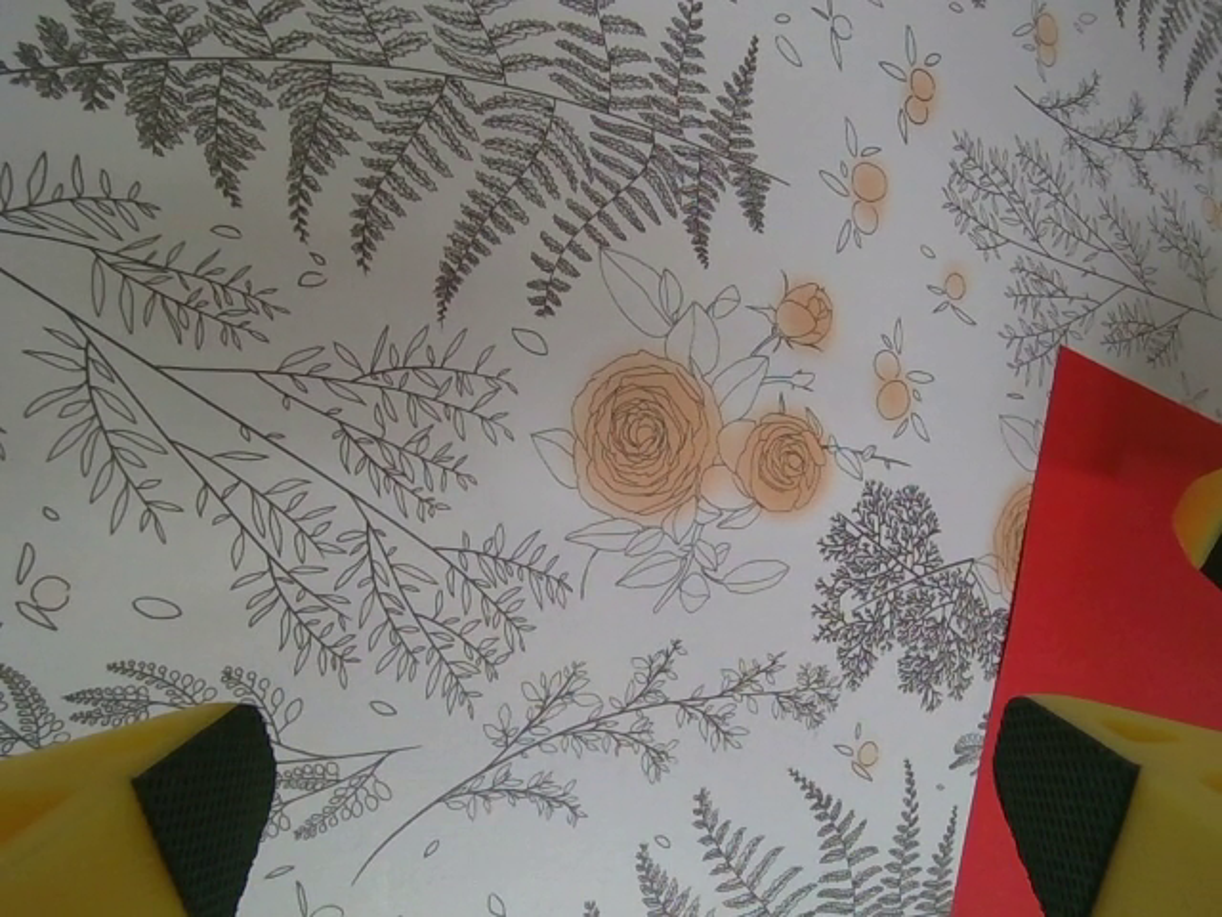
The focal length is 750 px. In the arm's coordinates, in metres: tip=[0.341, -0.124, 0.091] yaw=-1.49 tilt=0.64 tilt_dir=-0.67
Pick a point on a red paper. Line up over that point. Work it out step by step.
Red paper: at (1117, 619)
Going straight down, the gripper lands at: (470, 619)
Offset right in the image ≈ 0.235 m
Offset up in the image ≈ -0.027 m
Image right, in the arm's axes = (cos(yaw), sin(yaw)) = (cos(-1.49), sin(-1.49)) = (0.081, -0.997)
Image up, in the arm's axes = (-sin(yaw), cos(yaw)) = (0.997, 0.081)
Move = offset right × image right + offset up × image up = 0.235 × (0.081, -0.997) + (-0.027) × (0.997, 0.081) = (-0.008, -0.236) m
Target = tip + move = (0.341, -0.124) + (-0.008, -0.236) = (0.333, -0.360) m
Distance to move = √((-0.008)² + (-0.236)²) = 0.236 m
Lined up before moving (within 0.02 m)? 0.236 ≥ 0.02, so no
